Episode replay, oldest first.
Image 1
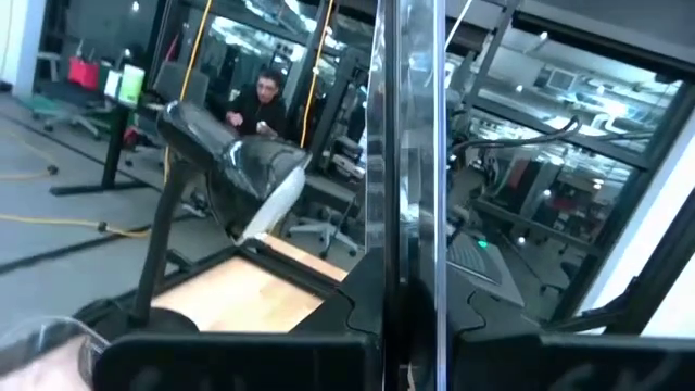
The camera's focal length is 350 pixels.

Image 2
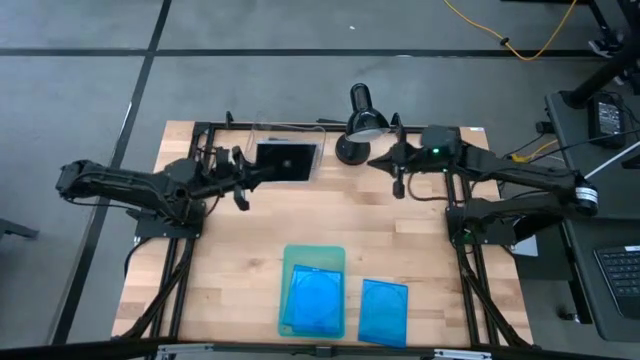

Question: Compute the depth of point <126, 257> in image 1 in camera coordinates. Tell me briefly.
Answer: 2.2 meters from the camera.

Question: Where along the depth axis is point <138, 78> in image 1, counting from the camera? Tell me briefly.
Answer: Depth: 2.3 meters.

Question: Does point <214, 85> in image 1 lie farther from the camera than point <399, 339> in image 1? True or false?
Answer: true

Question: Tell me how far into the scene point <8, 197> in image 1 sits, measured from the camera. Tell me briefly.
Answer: Depth: 2.3 meters.

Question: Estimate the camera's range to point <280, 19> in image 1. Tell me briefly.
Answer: 3.4 meters.

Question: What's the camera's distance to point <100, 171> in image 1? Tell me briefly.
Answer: Depth: 3.3 meters.

